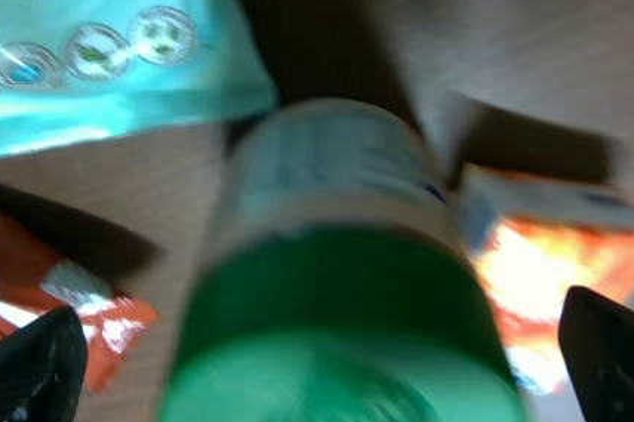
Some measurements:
Question: Which way, right or left, would the teal tissue packet at (79, 25) travel in the picture if someone kicked it straight away from the small orange-and-white packet at (569, 255)?
Answer: left

Question: An arm moving in from the image's left side grabs the first object it reaches horizontally. Which is it, the small orange-and-white packet at (569, 255) or the teal tissue packet at (79, 25)?
Answer: the teal tissue packet

